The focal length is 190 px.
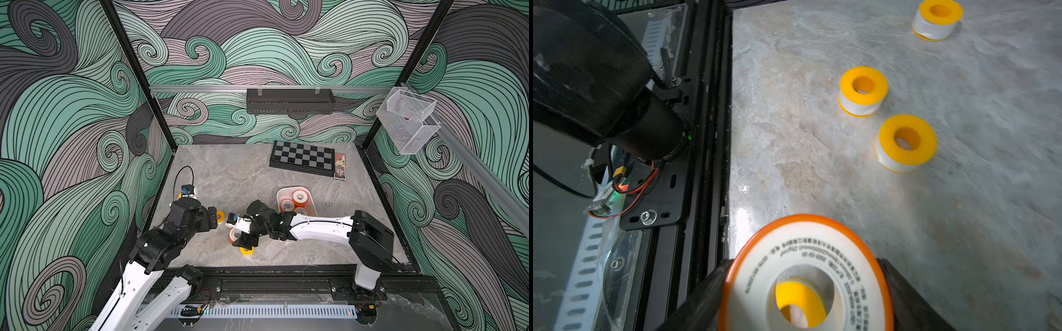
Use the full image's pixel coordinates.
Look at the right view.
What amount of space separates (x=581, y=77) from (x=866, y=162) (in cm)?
24.7

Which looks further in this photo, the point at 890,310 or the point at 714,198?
the point at 714,198

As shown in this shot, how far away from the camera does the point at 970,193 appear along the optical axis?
0.638 ft

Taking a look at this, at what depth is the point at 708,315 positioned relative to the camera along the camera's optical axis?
6.7 centimetres

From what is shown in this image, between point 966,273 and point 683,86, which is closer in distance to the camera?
point 966,273

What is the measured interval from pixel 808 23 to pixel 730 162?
25.2 cm

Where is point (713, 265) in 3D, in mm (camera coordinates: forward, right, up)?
(191, -90, -97)

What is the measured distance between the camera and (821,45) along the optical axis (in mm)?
289

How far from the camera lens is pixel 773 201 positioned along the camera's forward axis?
0.208 metres

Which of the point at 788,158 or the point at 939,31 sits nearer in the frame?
the point at 788,158

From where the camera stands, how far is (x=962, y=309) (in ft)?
0.527

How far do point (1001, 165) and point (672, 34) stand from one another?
505 mm

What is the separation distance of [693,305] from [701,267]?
0.152 metres

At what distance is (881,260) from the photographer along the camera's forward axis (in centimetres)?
9.6

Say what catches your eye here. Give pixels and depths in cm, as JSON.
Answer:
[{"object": "black frame rail", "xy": [710, 142], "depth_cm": 24.2}, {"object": "orange-rimmed sealing tape", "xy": [805, 258], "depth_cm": 7.4}]

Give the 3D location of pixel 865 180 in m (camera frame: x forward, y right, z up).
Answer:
(0.208, 0.071, -0.017)

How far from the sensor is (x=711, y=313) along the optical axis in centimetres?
6.9

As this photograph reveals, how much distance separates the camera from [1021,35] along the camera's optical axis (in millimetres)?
265
